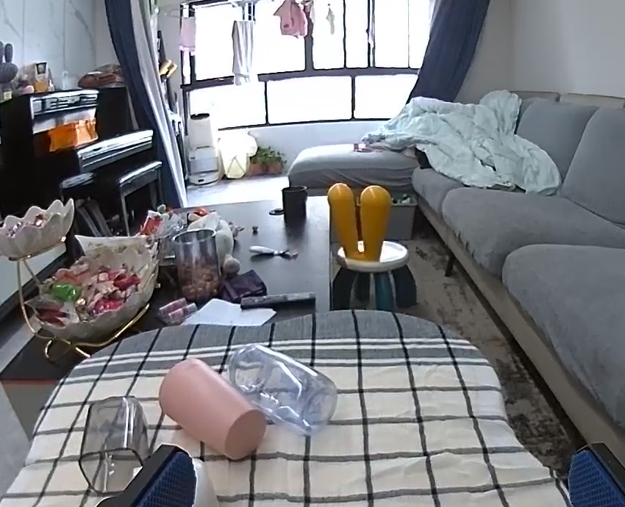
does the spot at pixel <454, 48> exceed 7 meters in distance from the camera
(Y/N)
N
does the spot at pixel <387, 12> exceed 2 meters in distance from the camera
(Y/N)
Y
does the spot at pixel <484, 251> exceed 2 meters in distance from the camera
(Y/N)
N
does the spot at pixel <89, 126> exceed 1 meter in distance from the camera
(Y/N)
Y
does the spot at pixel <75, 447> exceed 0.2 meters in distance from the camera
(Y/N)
Y
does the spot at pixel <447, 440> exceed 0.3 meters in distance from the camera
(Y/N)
Y
